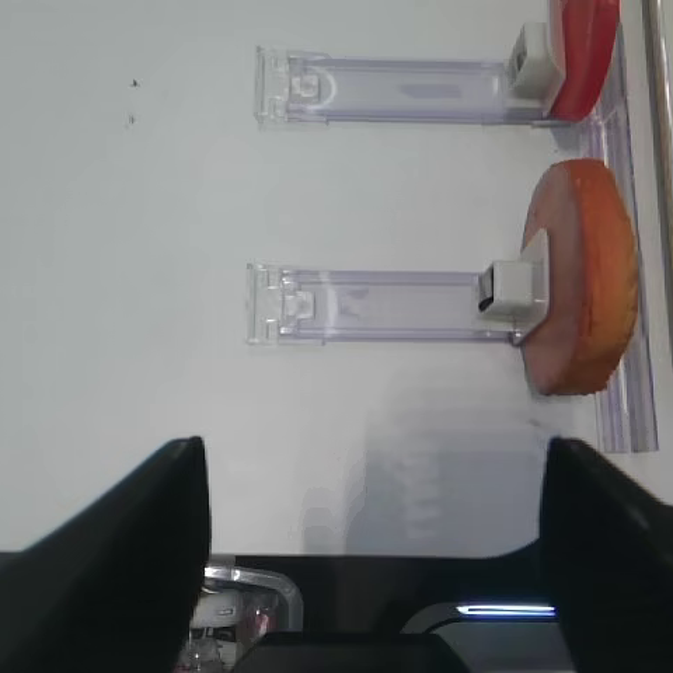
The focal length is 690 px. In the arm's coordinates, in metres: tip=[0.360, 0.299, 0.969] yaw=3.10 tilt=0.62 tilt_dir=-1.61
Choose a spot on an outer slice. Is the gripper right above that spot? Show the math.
Outer slice: at (575, 349)
Where the gripper would land: (371, 472)
Gap right in the image ≈ 0.072 m
Gap up in the image ≈ 0.041 m
Image right, in the arm's axes = (cos(yaw), sin(yaw)) = (cos(3.10), sin(3.10)) = (-0.999, 0.042)
Image up, in the arm's axes = (-sin(yaw), cos(yaw)) = (-0.042, -0.999)
Move = gap right · image right + gap up · image up = 0.072 · (-0.999, 0.042) + 0.041 · (-0.042, -0.999) = (-0.074, -0.038) m
New position = tip + move = (0.360, 0.299) + (-0.074, -0.038) = (0.286, 0.261) m
Length of the move = √((-0.074)² + (-0.038)²) = 0.083 m
Lined up (within 0.02 m)? 0.083 ≥ 0.02, so no
